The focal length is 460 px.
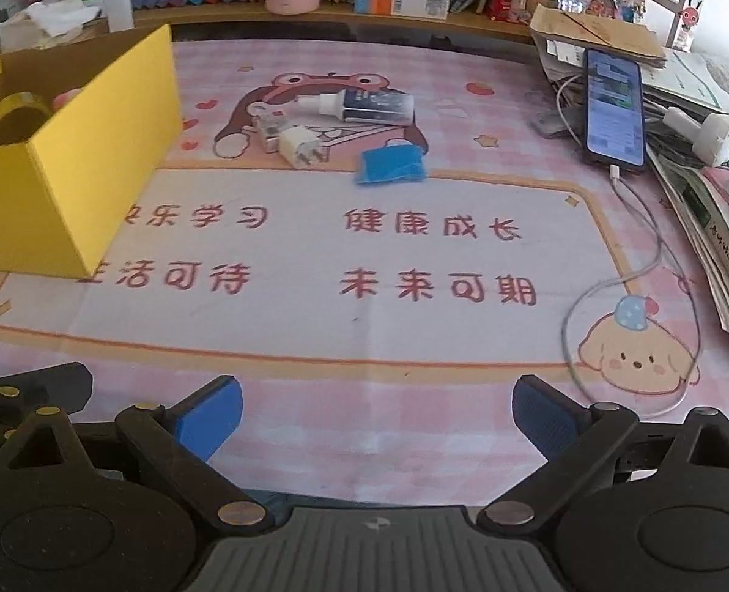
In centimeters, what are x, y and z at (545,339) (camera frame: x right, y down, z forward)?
(11.9, 3.0, 28.3)

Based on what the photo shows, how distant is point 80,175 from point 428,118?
1.148 ft

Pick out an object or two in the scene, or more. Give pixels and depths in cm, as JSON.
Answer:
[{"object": "small white charger plug", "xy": [302, 148], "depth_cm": 37.3}, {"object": "pink checked tabletop", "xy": [391, 355], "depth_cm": 27.2}, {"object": "open yellow cardboard box", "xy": [42, 183], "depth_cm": 22.3}]

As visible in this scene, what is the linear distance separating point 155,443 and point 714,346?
374 mm

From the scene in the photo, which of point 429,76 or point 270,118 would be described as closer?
point 270,118

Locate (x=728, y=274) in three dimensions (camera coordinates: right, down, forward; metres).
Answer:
(0.331, -0.014, 0.317)

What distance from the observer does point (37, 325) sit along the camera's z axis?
0.264 m

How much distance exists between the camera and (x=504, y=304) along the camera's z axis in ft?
0.987

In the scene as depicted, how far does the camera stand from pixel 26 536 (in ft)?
0.142

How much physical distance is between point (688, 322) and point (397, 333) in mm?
236

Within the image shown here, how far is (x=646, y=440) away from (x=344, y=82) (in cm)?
53.3

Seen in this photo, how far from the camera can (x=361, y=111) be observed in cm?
42.6

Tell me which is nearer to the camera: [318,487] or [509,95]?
[318,487]

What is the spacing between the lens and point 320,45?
60.1 cm

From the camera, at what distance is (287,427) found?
0.239 m

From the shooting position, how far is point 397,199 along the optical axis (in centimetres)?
36.7

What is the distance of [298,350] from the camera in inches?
10.63

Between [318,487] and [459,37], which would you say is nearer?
[318,487]
